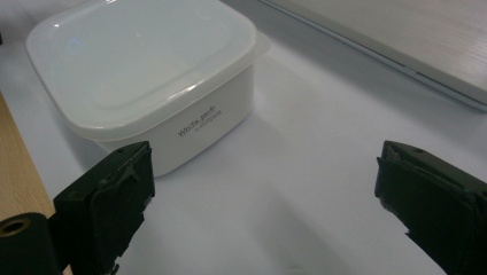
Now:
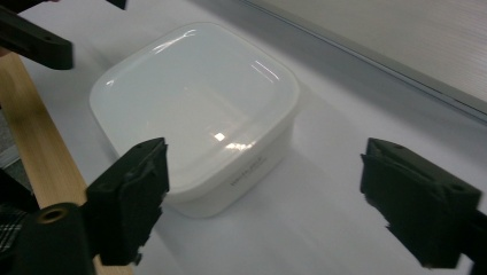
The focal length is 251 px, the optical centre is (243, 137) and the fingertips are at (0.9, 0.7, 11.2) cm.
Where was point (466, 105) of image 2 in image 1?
[430, 79]
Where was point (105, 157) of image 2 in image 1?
[51, 120]
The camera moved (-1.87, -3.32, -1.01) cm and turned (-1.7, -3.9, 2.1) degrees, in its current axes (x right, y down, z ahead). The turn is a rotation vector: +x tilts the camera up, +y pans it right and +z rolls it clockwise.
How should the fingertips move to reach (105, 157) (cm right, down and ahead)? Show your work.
Same point in image 1: (51, 120)
Lens distortion: small
Corrected for the turn = (51, 120) rotated by (1.7, 3.9, -2.1) degrees = (76, 120)
Parallax in y = 120 - 157 = -37 px
Pixels from centre = 120 - 137 = -17 px
Depth = (focal length · move down - pixels from centre · move ahead) / parallax = (251 · (-3.32) - (-17) · (-1.01)) / (-37) = (-833.32 - 17.17) / (-37) = -850.49 / (-37) = 23.0 cm
Right of the camera ≈ -12.8 cm
Down from the camera ≈ 1.9 cm
Offset = (right, down, depth) - fingertips = (-12.8, 1.9, 23.0) - (0.9, 0.7, 11.2) = (-13.7, 1.2, 11.8) cm
Between the fingers? no
